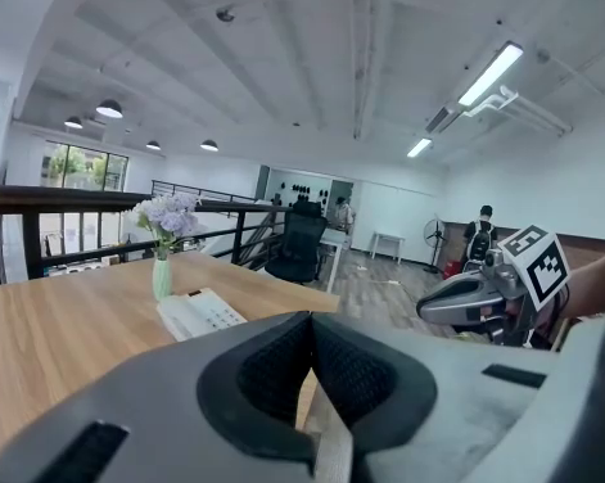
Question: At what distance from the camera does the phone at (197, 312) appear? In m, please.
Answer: 0.41 meters

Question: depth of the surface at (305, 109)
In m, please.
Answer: 4.24 meters

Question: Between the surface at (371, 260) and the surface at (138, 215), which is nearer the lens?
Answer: the surface at (138, 215)

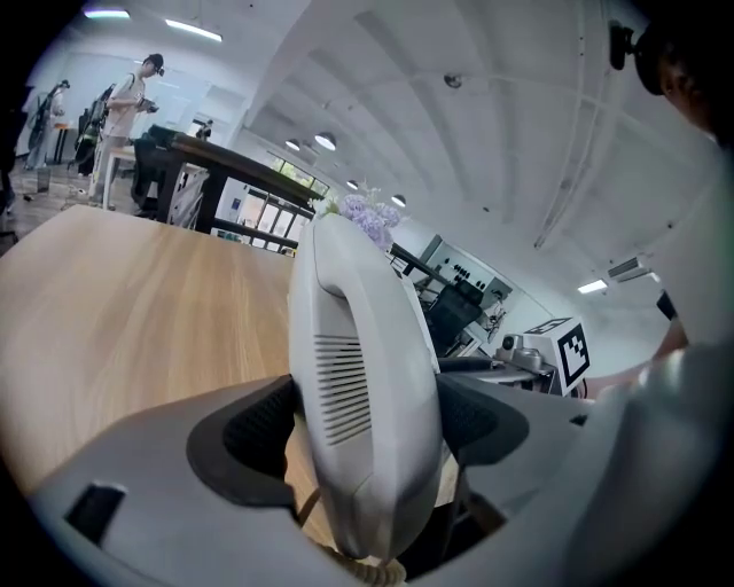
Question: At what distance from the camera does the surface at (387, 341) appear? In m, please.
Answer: 0.08 meters

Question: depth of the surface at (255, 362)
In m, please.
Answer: 0.24 meters

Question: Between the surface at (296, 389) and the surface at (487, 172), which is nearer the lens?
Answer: the surface at (296, 389)

